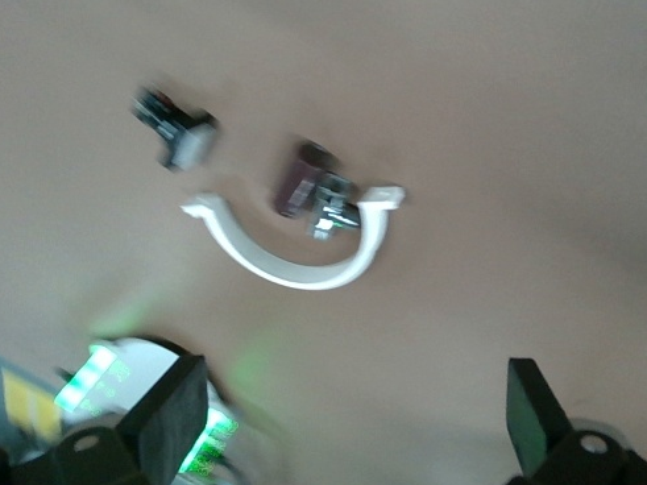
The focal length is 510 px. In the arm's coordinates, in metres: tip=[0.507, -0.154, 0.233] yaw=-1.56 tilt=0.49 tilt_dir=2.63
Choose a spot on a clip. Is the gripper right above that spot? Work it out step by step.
Clip: at (309, 277)
Spot straight below the gripper: (460, 121)
Error right in the image ≈ -0.129 m
Error up in the image ≈ -0.160 m
Image right, in the arm's axes = (cos(yaw), sin(yaw)) = (cos(-1.56), sin(-1.56)) = (0.011, -1.000)
Image up, in the arm's axes = (-sin(yaw), cos(yaw)) = (1.000, 0.011)
Move = error right × image right + error up × image up = -0.129 × (0.011, -1.000) + (-0.160) × (1.000, 0.011) = (-0.161, 0.127) m
Goal = tip + move = (0.507, -0.154) + (-0.161, 0.127) = (0.346, -0.027) m
Distance to move = √((-0.161)² + 0.127²) = 0.205 m
Lined up (within 0.02 m)? 0.205 ≥ 0.02, so no
